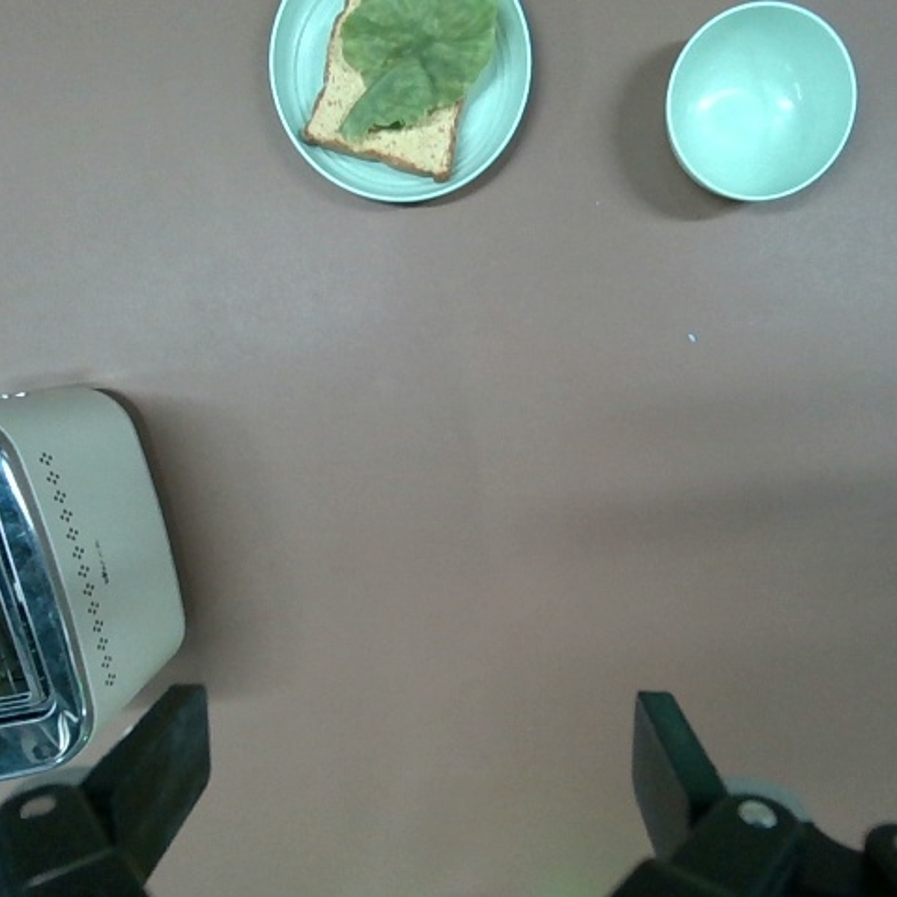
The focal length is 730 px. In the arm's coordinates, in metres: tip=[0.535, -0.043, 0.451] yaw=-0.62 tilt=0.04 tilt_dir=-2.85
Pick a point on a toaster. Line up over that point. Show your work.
Toaster: pixel (32, 561)
Going straight down, the gripper lands at: (470, 463)
Error right in the picture ≈ -0.271 m
Error up in the picture ≈ -0.033 m
Picture right, in the arm's axes = (cos(yaw), sin(yaw)) = (cos(-0.62), sin(-0.62)) = (0.814, -0.581)
Picture up, in the arm's axes = (-sin(yaw), cos(yaw)) = (0.581, 0.814)
Move = error right * picture right + error up * picture up = -0.271 * (0.814, -0.581) + (-0.033) * (0.581, 0.814) = (-0.240, 0.131) m
New position = tip + move = (0.535, -0.043) + (-0.240, 0.131) = (0.295, 0.088) m
Length of the move = sqrt((-0.240)^2 + 0.131^2) = 0.273 m
Lined up to begin with (within 0.02 m)? 0.273 >= 0.02, so no
